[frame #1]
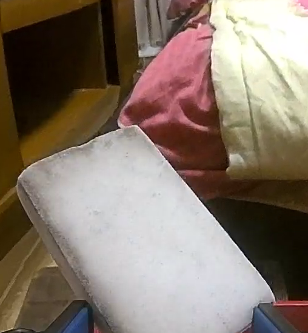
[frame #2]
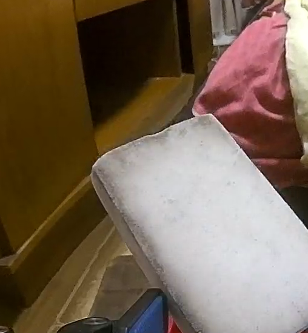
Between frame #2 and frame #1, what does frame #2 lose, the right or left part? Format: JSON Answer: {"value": "right"}
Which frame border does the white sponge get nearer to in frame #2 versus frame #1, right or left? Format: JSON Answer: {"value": "right"}
